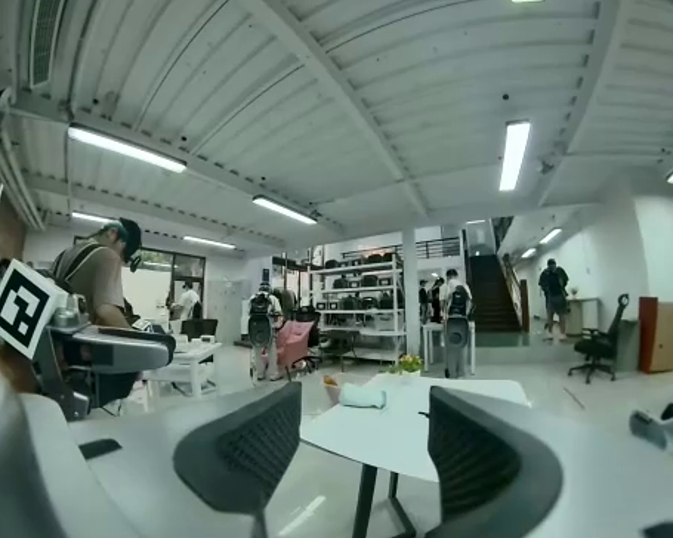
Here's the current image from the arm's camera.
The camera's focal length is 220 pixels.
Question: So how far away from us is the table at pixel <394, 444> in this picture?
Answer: 0.49 m

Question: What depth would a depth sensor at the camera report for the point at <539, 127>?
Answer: 1.58 m

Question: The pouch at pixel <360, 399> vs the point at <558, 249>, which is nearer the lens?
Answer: the pouch at pixel <360, 399>

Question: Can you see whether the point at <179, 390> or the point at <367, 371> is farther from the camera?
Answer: the point at <367, 371>

